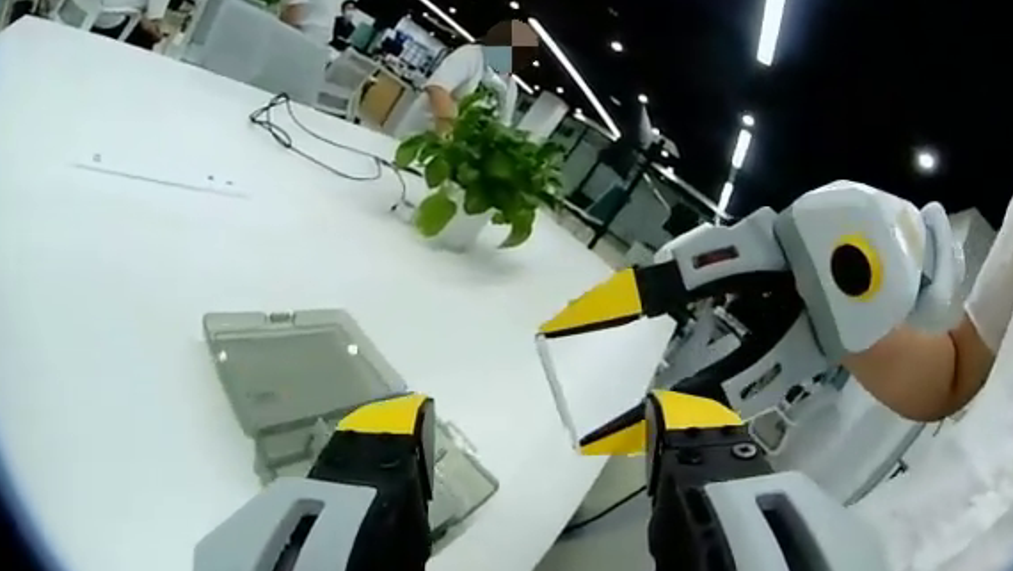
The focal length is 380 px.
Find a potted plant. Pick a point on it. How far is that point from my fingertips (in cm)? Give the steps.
Where the fingertips would meet: at (547, 408), depth ≈ 11.6 cm
Potted plant: at (486, 171), depth ≈ 69.3 cm
Forward = object depth - fingertip depth = 69.3 - 11.6 = 57.7 cm
Right of the fingertips ≈ -9.8 cm
Down from the fingertips ≈ -17.3 cm
Total distance = √(forward² + right² + down²) = √(57.7² + (-9.8)² + (-17.3)²) = 61.0 cm
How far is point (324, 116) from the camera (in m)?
0.976
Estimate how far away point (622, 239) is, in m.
5.206
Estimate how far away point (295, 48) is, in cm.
87.1
